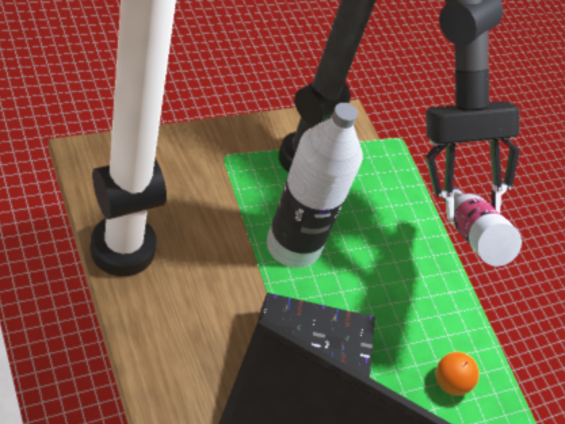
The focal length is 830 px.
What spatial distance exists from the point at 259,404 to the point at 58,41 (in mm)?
2187

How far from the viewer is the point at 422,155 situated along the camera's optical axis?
2766mm

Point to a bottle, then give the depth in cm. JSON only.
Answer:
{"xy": [485, 229], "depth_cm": 106.1}

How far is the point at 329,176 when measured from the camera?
109.8cm

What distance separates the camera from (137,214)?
3.698 ft

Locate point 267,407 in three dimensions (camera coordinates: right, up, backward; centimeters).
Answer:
(-1.3, -17.9, -76.5)

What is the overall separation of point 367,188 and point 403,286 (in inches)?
7.61

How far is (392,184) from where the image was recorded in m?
1.420

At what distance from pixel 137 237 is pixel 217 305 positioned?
0.151 meters

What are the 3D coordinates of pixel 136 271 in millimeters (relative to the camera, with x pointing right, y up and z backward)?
(-207, -85, -1209)

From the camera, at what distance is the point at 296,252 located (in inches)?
49.09

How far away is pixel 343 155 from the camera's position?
3.561ft

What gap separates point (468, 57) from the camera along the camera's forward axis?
1.087m

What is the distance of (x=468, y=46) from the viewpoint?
1.083 meters
